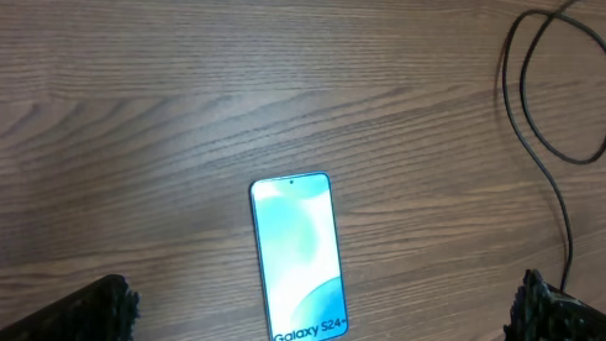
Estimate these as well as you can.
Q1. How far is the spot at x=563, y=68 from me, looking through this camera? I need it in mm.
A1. Roughly 484mm.

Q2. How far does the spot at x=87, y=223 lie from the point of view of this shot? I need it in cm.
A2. Maybe 33.2cm.

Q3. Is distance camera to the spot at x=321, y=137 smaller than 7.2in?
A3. No

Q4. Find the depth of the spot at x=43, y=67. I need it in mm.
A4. That's 323mm.

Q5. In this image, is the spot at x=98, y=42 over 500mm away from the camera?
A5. No

